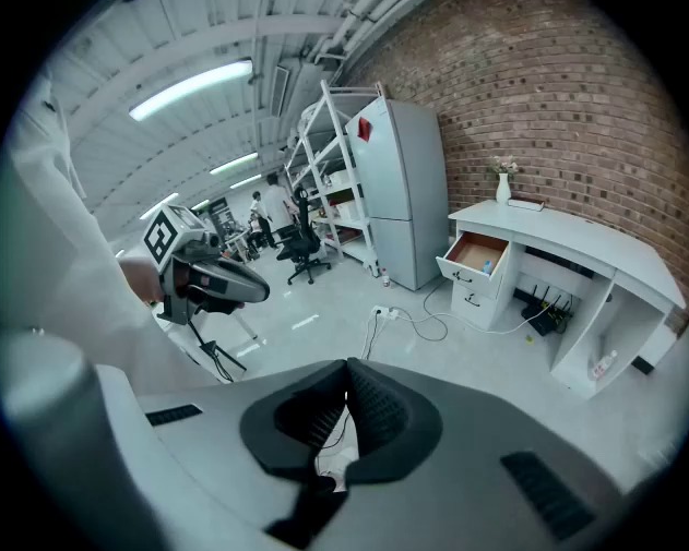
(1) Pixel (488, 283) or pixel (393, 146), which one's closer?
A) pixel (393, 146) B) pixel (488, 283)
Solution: B
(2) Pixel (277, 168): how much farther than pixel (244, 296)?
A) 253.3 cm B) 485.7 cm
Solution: B
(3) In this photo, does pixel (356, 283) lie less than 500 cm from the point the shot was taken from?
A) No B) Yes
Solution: B
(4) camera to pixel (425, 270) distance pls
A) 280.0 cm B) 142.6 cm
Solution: B
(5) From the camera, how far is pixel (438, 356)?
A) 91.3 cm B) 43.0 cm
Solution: A
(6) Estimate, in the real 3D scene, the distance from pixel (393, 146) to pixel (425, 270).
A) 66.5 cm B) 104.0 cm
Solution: B
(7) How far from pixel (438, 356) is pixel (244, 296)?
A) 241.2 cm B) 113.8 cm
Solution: B
